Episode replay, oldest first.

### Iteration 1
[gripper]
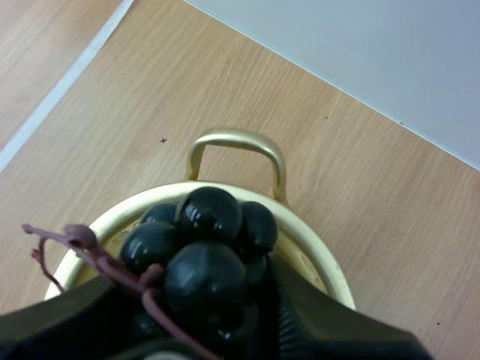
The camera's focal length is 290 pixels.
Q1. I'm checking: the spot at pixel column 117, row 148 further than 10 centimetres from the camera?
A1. yes

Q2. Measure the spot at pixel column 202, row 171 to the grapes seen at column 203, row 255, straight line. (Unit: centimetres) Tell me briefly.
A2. About 15.5 centimetres apart.

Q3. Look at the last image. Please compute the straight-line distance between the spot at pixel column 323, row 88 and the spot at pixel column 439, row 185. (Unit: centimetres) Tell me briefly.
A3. About 11.9 centimetres apart.

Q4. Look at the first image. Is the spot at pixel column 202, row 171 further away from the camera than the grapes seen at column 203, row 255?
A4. yes


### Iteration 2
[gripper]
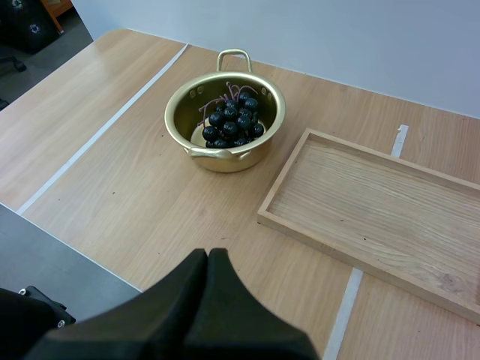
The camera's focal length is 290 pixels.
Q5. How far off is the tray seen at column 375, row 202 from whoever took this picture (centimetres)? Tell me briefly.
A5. Around 36.9 centimetres.

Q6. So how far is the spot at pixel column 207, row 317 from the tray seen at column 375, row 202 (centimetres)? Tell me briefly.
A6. Just about 35.3 centimetres.


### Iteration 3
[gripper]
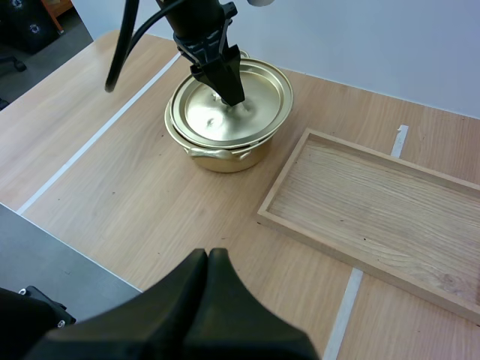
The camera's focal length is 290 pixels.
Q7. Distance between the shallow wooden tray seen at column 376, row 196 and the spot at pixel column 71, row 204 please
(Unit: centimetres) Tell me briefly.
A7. About 42.0 centimetres, straight-line.

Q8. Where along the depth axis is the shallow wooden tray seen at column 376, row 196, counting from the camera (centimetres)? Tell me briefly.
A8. 37.4 centimetres, roughly.


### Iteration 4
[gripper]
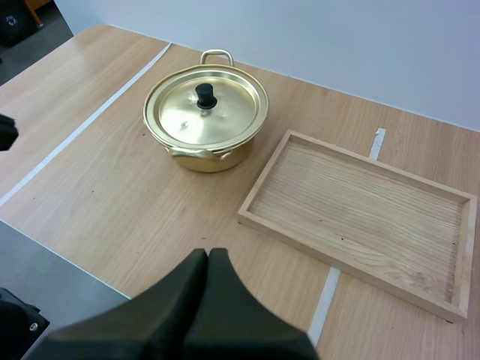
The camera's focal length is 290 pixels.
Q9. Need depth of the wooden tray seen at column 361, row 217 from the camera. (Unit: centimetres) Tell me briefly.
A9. The camera is 36.7 centimetres from the wooden tray seen at column 361, row 217.

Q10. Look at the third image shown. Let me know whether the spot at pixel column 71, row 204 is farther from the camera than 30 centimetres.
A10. yes

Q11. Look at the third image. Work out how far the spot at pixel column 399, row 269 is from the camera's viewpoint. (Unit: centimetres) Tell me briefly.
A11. Around 32.1 centimetres.

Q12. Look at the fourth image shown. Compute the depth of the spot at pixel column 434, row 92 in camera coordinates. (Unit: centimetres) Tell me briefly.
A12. The depth is 44.1 centimetres.

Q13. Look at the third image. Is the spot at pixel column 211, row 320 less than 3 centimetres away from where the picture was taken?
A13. no

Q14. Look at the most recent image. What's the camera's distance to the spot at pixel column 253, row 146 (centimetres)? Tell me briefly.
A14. Around 45.0 centimetres.

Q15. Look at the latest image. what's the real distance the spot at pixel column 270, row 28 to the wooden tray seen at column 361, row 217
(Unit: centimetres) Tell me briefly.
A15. Roughly 34.4 centimetres in a straight line.

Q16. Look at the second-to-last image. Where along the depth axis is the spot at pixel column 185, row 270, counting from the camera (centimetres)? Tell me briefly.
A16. Estimated at 9.3 centimetres.

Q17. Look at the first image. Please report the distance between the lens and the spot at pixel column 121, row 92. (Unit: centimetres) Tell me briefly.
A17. 24.9 centimetres.

